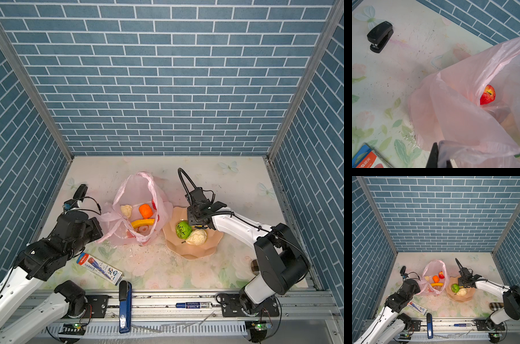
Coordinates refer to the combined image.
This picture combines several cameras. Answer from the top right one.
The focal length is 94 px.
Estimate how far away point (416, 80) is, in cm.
32.2
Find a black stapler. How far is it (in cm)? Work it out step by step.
Location: (380, 36)
Endpoints: (370, 48), (388, 22)
Size in pixels = √((388 − 370)² + (48 − 22)²) = 32 px
Physical size ≈ 10.4 cm
Depth = focal length × physical size / size in pixels = 94 × 10.4 / 32 = 30.6 cm
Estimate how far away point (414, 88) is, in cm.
31.0
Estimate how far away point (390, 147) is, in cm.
23.9
